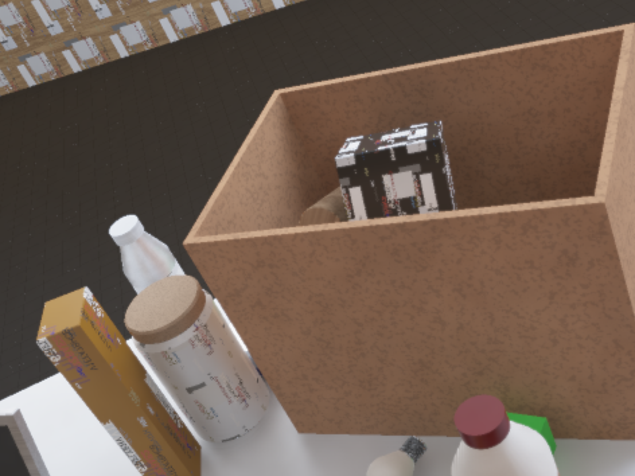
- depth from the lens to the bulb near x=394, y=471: 70.0 centimetres
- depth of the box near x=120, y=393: 73.5 centimetres
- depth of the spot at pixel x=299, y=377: 75.5 centimetres
